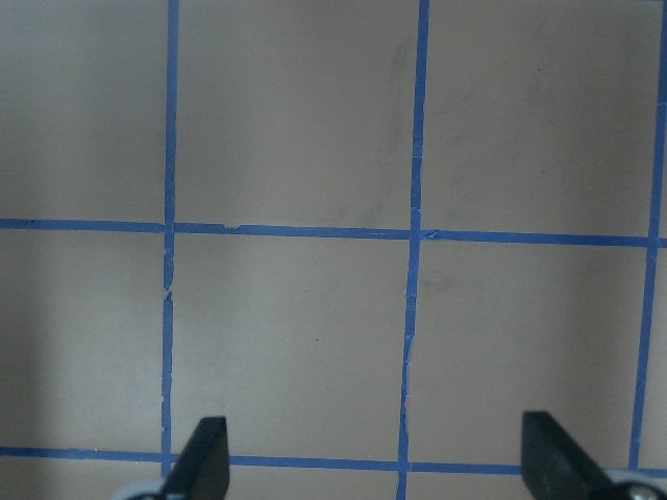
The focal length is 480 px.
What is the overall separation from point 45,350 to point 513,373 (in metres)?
0.472

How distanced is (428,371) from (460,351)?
3.7cm

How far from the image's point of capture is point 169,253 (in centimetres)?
48.0

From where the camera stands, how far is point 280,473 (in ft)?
1.631

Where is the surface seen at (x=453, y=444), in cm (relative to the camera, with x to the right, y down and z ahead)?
(12.1, 19.6, 49.2)

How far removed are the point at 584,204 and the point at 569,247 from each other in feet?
0.144

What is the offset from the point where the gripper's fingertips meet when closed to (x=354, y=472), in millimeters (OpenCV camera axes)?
(8, 169, 336)

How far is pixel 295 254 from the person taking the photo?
47.9 cm

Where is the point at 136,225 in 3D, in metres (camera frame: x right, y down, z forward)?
(-0.196, -0.026, 0.478)

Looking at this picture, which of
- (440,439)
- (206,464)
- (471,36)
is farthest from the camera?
(440,439)

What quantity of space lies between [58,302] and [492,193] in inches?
17.48

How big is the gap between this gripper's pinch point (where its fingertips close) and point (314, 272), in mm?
324

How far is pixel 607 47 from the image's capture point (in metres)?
0.462

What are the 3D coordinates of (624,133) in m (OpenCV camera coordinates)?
(0.281, -0.114, 0.468)

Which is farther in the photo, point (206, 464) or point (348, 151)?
point (348, 151)

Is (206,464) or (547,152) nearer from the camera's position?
(206,464)

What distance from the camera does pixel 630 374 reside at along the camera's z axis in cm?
48.6

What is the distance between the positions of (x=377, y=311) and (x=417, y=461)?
0.161 metres

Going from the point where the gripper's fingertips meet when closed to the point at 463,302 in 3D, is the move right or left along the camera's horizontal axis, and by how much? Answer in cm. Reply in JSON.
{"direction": "right", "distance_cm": 11.5}

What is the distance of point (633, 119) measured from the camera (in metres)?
0.467

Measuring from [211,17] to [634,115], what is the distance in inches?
16.46

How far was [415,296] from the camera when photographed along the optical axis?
18.95 inches

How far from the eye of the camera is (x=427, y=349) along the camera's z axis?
1.592ft

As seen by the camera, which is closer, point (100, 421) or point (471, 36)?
point (471, 36)

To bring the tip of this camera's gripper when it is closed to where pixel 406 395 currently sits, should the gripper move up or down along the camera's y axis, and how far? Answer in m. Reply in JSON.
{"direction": "down", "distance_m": 0.088}

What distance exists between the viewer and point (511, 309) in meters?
0.482

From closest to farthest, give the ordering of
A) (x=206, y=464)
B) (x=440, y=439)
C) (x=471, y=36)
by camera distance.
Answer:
1. (x=206, y=464)
2. (x=471, y=36)
3. (x=440, y=439)
